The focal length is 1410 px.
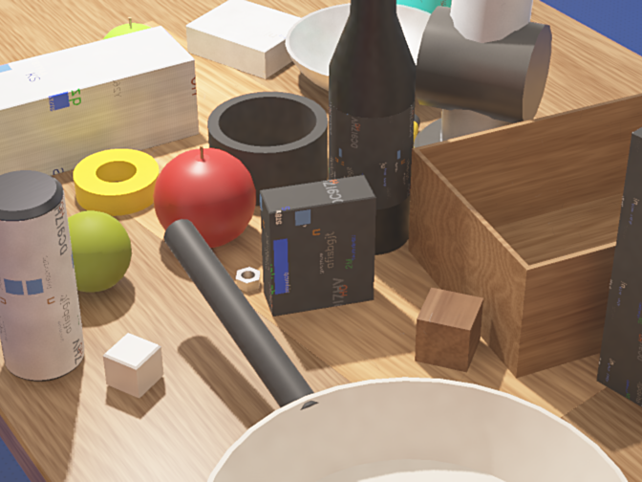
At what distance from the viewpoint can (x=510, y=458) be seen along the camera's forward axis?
827 millimetres

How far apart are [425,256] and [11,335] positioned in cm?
29.7

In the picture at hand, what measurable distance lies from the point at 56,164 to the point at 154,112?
8.9cm

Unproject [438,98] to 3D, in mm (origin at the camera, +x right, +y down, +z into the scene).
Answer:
(86, -104, 1033)

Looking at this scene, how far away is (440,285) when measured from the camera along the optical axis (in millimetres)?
986

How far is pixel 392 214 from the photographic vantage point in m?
1.005

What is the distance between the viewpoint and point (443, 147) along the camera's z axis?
0.982 metres

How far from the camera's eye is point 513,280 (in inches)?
34.63

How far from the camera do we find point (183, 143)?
1148 mm

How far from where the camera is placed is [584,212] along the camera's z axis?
105.8 centimetres

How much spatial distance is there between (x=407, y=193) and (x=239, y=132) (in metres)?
0.180

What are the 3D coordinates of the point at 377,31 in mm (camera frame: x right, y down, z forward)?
(38, -139, 930)

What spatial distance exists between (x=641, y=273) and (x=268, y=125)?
15.28 inches

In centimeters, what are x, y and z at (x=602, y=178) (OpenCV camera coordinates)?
(21.1, -4.7, 106.2)

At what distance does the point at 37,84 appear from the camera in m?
1.086

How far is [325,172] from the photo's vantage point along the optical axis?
1094mm
